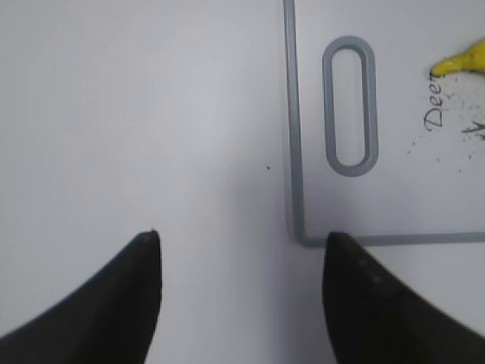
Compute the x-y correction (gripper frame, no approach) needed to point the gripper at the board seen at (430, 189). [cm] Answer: 14.8 centimetres to the right, then 7.2 centimetres down.
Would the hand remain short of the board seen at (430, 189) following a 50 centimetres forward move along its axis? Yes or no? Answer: No.
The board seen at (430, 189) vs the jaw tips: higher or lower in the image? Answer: Higher.
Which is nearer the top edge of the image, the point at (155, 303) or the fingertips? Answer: The fingertips.
